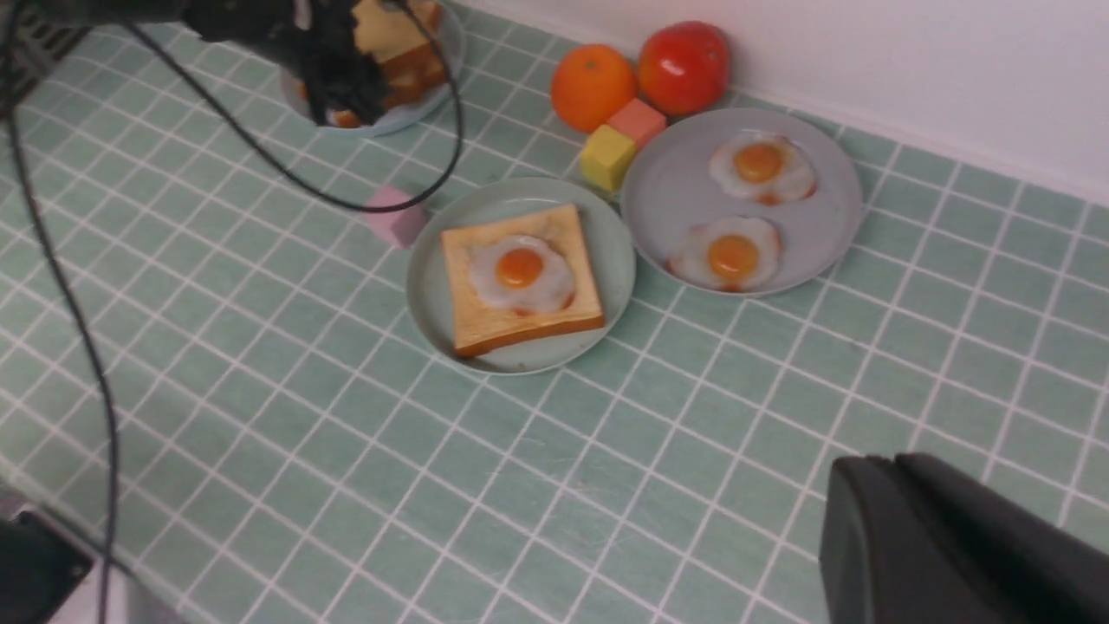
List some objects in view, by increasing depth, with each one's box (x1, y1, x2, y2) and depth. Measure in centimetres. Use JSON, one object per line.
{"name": "bread slice", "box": [441, 205, 606, 358], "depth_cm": 61.1}
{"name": "fried egg", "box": [667, 217, 782, 292], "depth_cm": 62.2}
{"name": "fried egg", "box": [470, 235, 575, 315], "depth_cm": 62.4}
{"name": "green plate", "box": [406, 178, 636, 375], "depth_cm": 64.7}
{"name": "red apple", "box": [639, 22, 730, 116], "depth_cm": 65.5}
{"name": "yellow cube", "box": [580, 125, 637, 192], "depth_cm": 65.9}
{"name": "fried egg", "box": [710, 133, 817, 205], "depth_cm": 65.9}
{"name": "pink cube", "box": [366, 185, 427, 249], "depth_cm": 67.0}
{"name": "gray plate", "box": [622, 108, 863, 296], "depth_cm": 67.1}
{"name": "pink cube", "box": [607, 99, 667, 150], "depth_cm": 67.3}
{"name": "orange fruit", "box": [550, 44, 638, 133], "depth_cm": 67.6}

